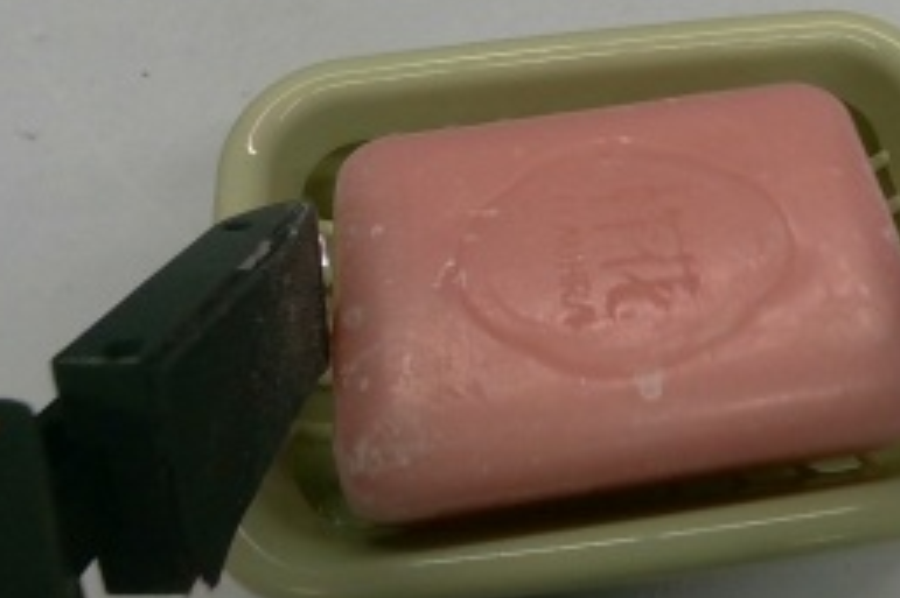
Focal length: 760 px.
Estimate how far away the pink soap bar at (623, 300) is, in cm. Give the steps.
Physical size ≈ 5.0 cm
Edges: (594, 112), (651, 479)
Size in pixels = sqrt((651 - 594)^2 + (479 - 112)^2) = 371 px
Distance = focal length * physical size / size in pixels = 760 * 5.0 / 371 = 10.2 cm
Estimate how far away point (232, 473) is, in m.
0.071
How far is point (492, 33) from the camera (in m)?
0.171
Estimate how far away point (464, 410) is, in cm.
9.3
